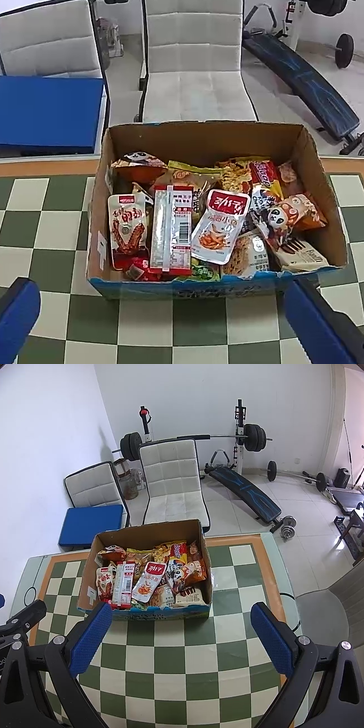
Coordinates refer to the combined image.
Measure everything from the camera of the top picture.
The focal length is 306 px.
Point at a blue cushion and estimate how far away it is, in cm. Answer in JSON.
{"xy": [40, 116], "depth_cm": 90.3}
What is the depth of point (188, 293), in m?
0.37
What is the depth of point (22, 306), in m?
0.10
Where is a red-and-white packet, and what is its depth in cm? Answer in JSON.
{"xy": [221, 225], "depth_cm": 42.8}
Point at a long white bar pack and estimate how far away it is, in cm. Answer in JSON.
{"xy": [170, 232], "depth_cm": 41.3}
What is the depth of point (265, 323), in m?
0.39
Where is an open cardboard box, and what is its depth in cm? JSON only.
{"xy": [317, 172], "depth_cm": 41.0}
